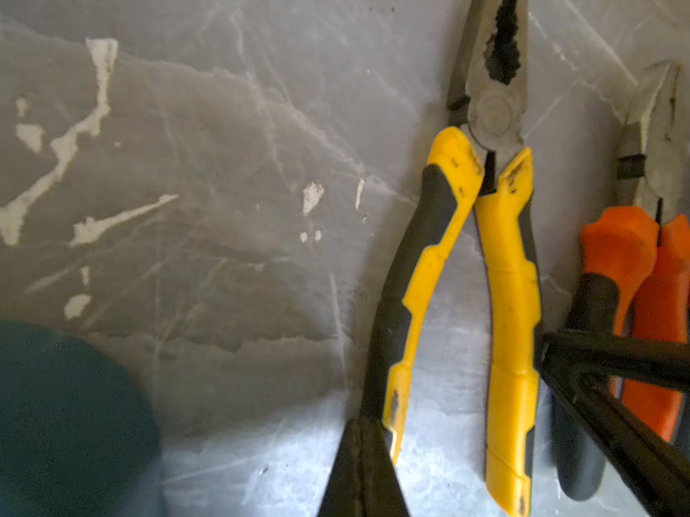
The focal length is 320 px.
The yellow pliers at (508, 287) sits 4.2 in from the camera.
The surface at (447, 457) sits 4.7 in from the camera.
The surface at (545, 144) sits 4.8 in from the camera.
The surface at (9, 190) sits 3.5 in from the camera.
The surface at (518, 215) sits 4.1 in from the camera.
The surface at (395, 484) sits 2.7 in from the camera.
